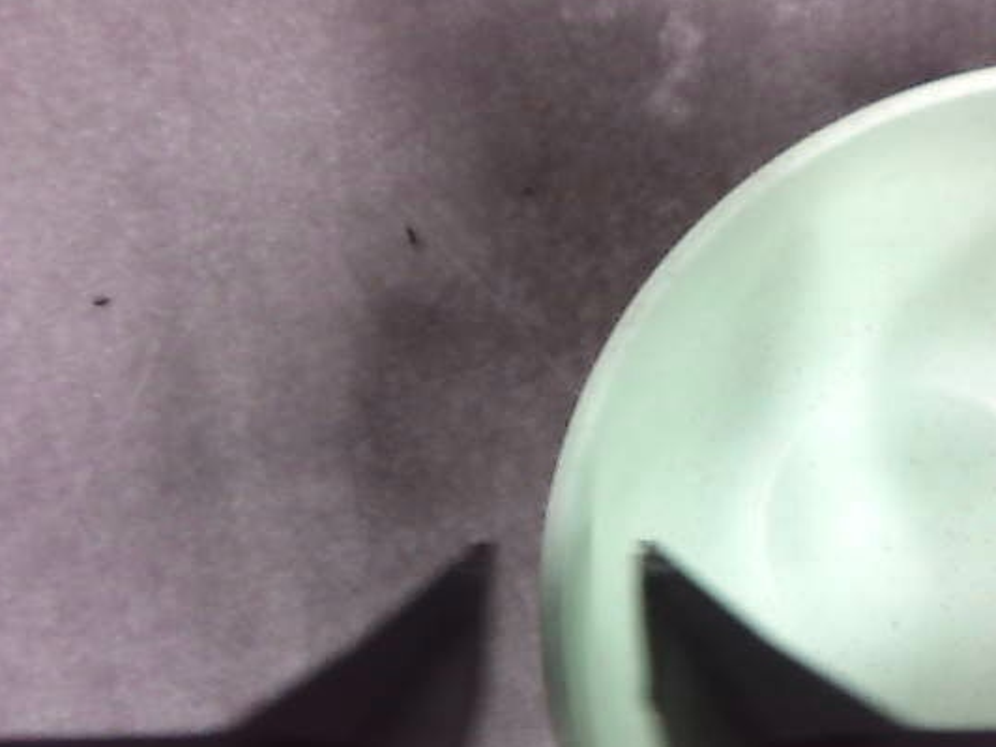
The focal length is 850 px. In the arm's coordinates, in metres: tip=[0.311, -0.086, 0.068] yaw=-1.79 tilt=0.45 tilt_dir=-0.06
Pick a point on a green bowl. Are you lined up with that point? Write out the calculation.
Green bowl: pixel (864, 405)
Spot straight below the gripper: (563, 570)
Error right in the image ≈ 0.060 m
Error up in the image ≈ 0.029 m
Image right, in the arm's axes = (cos(yaw), sin(yaw)) = (cos(-1.79), sin(-1.79)) = (-0.217, -0.976)
Image up, in the arm's axes = (-sin(yaw), cos(yaw)) = (0.976, -0.217)
Move = error right × image right + error up × image up = 0.060 × (-0.217, -0.976) + 0.029 × (0.976, -0.217) = (0.015, -0.065) m
Goal = tip + move = (0.311, -0.086) + (0.015, -0.065) = (0.326, -0.151) m
Distance to move = √(0.015² + (-0.065)²) = 0.067 m
Lined up (within 0.02 m)? 0.067 ≥ 0.02, so no
